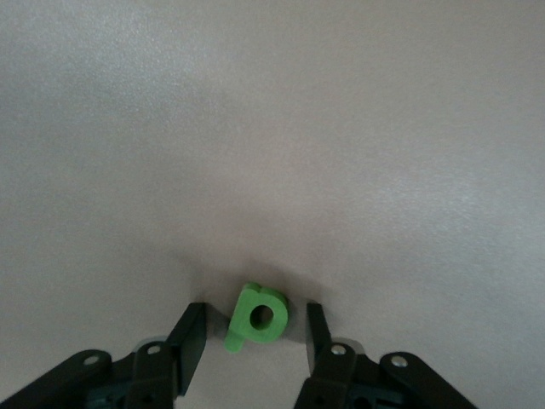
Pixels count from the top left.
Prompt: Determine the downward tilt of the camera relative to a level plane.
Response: 83°

